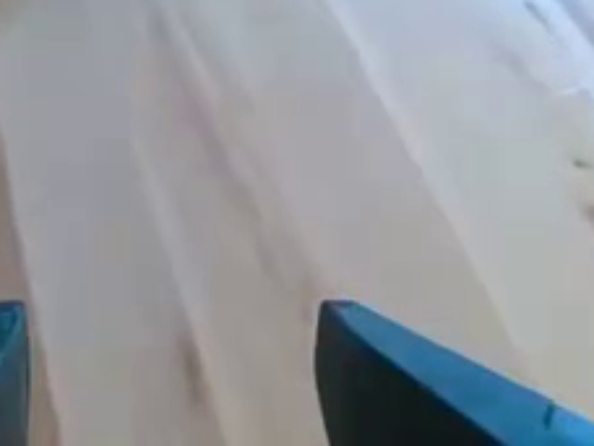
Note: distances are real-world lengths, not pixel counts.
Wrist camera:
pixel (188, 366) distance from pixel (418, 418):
7 in
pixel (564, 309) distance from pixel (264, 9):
6 in
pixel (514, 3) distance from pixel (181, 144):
6 in
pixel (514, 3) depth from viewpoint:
14 in
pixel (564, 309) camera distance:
11 in
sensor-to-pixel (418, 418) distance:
3 in
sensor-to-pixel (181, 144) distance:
11 in
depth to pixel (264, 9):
13 in
